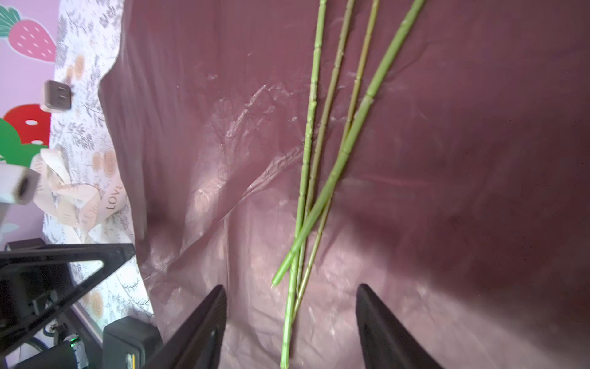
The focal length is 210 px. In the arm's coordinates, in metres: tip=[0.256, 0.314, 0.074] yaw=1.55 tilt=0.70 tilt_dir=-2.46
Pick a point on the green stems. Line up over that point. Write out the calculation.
Green stems: pixel (335, 166)
Where the gripper would land: (329, 259)
Offset right in the picture ≈ 0.006 m
Offset up in the picture ≈ 0.061 m
Picture right, in the arm's axes = (cos(yaw), sin(yaw)) = (cos(1.55), sin(1.55)) = (0.021, 1.000)
Picture up, in the arm's axes = (-sin(yaw), cos(yaw)) = (-1.000, 0.021)
Move = offset right · picture right + offset up · picture up = 0.006 · (0.021, 1.000) + 0.061 · (-1.000, 0.021) = (-0.061, 0.007) m
New position = tip + move = (0.256, 0.314) + (-0.061, 0.007) = (0.195, 0.321) m
Length of the move = √((-0.061)² + 0.007²) = 0.061 m
Lined up to begin with (within 0.02 m)? 0.061 ≥ 0.02, so no
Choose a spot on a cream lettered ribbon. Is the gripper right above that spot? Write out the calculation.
Cream lettered ribbon: pixel (80, 194)
Where the gripper would land: (329, 259)
Offset right in the picture ≈ -0.423 m
Offset up in the picture ≈ 0.038 m
Picture right, in the arm's axes = (cos(yaw), sin(yaw)) = (cos(1.55), sin(1.55)) = (0.021, 1.000)
Picture up, in the arm's axes = (-sin(yaw), cos(yaw)) = (-1.000, 0.021)
Move = offset right · picture right + offset up · picture up = -0.423 · (0.021, 1.000) + 0.038 · (-1.000, 0.021) = (-0.047, -0.422) m
New position = tip + move = (0.256, 0.314) + (-0.047, -0.422) = (0.209, -0.108) m
Length of the move = √((-0.047)² + (-0.422)²) = 0.425 m
Lined up (within 0.02 m)? 0.425 ≥ 0.02, so no
